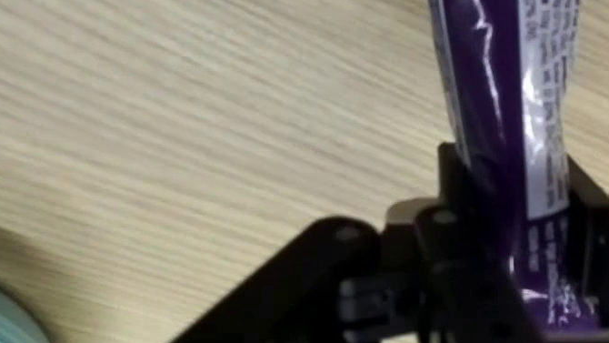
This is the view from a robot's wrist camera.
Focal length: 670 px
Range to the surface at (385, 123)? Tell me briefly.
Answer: It's roughly 22.5 centimeters from the lens.
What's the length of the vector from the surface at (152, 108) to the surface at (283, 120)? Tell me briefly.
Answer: The distance is about 4.3 centimeters.
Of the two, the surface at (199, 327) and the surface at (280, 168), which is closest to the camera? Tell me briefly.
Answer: The surface at (199, 327) is closest.
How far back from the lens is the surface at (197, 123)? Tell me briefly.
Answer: Roughly 22.9 centimeters.
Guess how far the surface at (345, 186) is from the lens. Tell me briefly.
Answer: It's about 24.0 centimeters away.
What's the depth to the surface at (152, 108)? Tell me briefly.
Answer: It's about 22.7 centimeters away.
